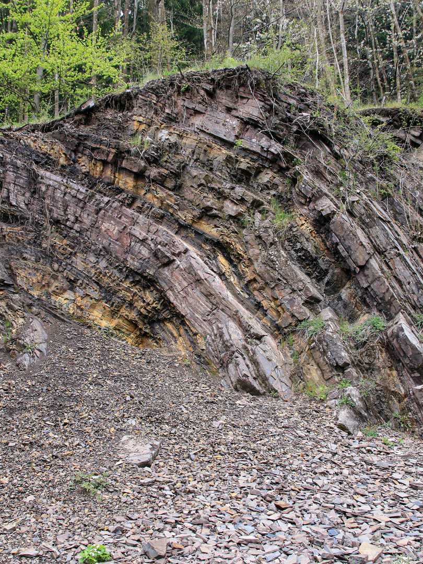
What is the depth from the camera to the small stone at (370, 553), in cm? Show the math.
Edge pixels: (358, 548), (378, 556)
Real size across the view: about 17.8 cm
Size in pixels = sqrt((378 - 358)^2 + (556 - 548)^2) = 22 px
Focal length: about 380 px
Depth = focal length * real size / size in pixels = 380 * 17.8 / 22 = 307.5 cm
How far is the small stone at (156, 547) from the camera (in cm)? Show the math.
Edge pixels: (141, 547), (167, 547)
Real size across the view: about 22.5 cm
Size in pixels = 167 - 141 = 26 px
Depth = focal length * real size / size in pixels = 380 * 22.5 / 26 = 328.8 cm
